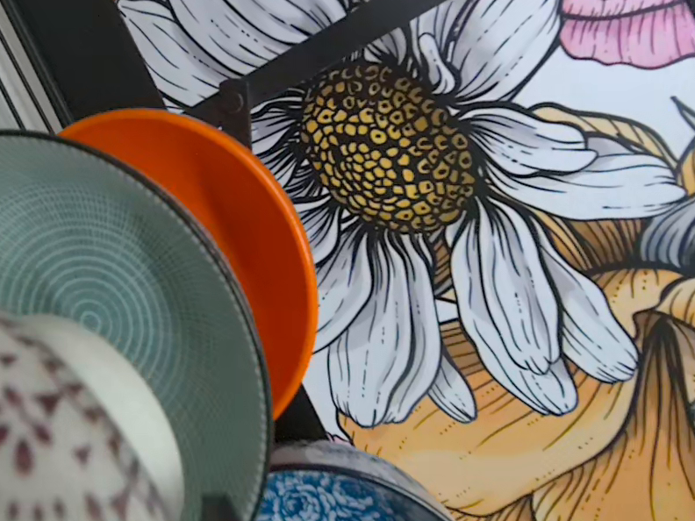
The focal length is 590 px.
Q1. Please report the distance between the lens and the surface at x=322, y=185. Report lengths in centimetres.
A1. Its depth is about 36.3 centimetres.

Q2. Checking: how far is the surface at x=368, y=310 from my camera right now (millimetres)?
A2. It's about 388 millimetres away.

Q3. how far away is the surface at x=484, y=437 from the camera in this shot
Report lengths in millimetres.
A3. Roughly 407 millimetres from the viewpoint.

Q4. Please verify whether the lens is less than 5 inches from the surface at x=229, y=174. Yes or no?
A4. No.

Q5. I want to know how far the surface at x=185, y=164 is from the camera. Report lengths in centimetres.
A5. About 17.9 centimetres.

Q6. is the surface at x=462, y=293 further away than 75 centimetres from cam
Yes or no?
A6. No.

